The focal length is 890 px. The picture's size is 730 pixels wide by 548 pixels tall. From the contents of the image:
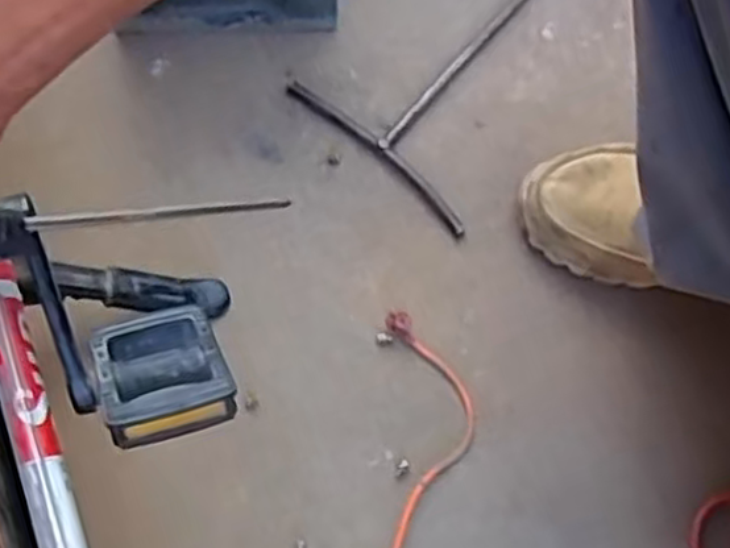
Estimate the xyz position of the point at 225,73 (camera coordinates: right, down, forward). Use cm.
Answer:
(-11.2, -15.9, 71.9)

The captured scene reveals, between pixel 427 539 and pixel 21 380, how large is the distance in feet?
1.12

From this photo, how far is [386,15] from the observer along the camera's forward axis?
728 millimetres

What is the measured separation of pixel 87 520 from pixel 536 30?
509 millimetres

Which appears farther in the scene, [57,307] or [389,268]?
[389,268]

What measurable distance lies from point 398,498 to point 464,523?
0.05m

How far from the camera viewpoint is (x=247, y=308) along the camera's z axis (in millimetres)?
666

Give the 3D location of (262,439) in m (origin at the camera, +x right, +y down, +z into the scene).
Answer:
(-0.074, 0.121, 0.637)

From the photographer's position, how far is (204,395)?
409mm

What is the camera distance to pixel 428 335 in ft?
2.20

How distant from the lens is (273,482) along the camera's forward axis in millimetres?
628

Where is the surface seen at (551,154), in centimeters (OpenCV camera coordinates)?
(14.5, -9.2, 70.5)

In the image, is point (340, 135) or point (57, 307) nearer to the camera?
point (57, 307)

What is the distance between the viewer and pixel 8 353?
1.318ft

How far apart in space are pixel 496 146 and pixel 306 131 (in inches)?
5.88

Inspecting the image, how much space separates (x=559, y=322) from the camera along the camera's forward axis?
676 millimetres

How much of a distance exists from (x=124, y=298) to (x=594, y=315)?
1.144ft

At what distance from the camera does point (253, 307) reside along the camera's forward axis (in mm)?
666

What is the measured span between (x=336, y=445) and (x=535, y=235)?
0.22 meters

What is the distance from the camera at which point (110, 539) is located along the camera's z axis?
60.2 cm
